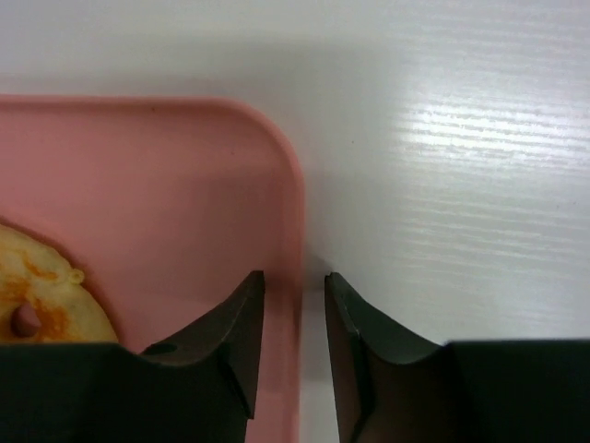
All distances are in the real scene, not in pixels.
distance the spot at x=289, y=113 and the spot at x=143, y=256 Answer: Roughly 88 millimetres
Is the gap between the camera and the spot at x=439, y=283 smaller than 200 millimetres? True or false? Answer: True
How far away from the viewer does the bread at x=45, y=300 sit? Answer: Roughly 154 millimetres
